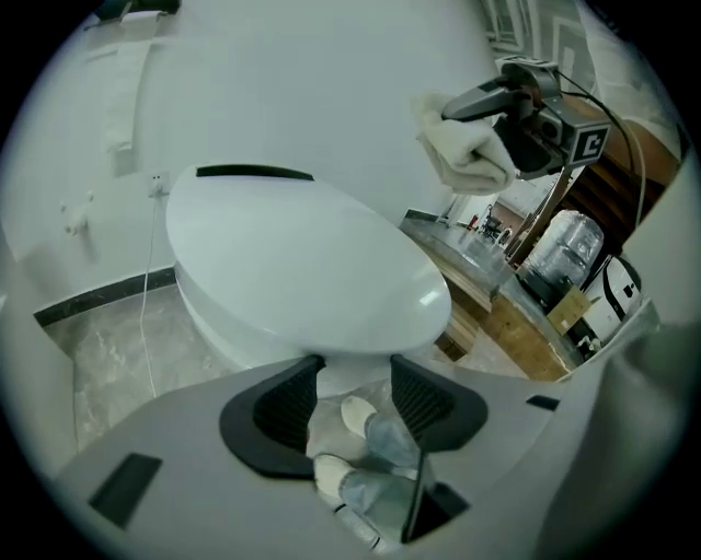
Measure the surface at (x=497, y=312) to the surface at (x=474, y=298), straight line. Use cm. 26.4 centimeters
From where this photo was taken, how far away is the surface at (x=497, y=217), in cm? 340.1 centimeters
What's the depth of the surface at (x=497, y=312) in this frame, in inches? 35.7 inches
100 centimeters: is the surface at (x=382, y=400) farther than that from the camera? no
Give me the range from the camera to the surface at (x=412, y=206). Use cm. 138.4 centimeters
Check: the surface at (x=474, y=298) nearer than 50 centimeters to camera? no
